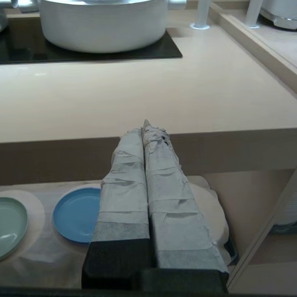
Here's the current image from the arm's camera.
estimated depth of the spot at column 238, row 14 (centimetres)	85.0
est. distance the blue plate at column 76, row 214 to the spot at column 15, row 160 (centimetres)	40.9
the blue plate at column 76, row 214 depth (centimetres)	74.7
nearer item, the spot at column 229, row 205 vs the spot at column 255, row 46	spot at column 255, row 46
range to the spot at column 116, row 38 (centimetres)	56.7
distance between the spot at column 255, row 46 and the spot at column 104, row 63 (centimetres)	34.2
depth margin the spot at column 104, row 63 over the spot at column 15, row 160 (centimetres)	19.1
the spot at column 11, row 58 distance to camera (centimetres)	55.9
